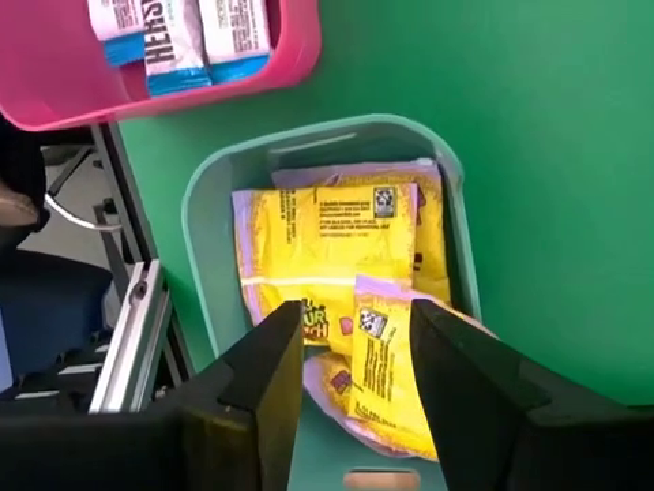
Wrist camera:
Q: Measure the teal tray near <210, 179> to point <89, 307>, straight line. Give it in centimeters.
A: 60.2
Q: If you stretched a string from point <353, 296> straight to the yellow candy packet near <379, 358>, how long would it be (centimeters)?
A: 2.7
Q: Find the distance between point <567, 334> and point <442, 38>. Give it in centimeters.
A: 13.9
Q: Point <429, 105> — depth (centimeters)?
A: 19.0
Q: please estimate depth for the teal tray near <210, 179>
Give it in centimeters.
A: 16.8
Q: Of the two, point <89, 307> and the yellow candy packet near <379, 358>, which is closest to the camera?
A: yellow candy packet near <379, 358>
Q: Relative to the camera, is point <442, 38> nearer than point <210, 90>?
A: No.
Q: how far between point <429, 105> and point <210, 90>
Give it in centimeters.
A: 9.5
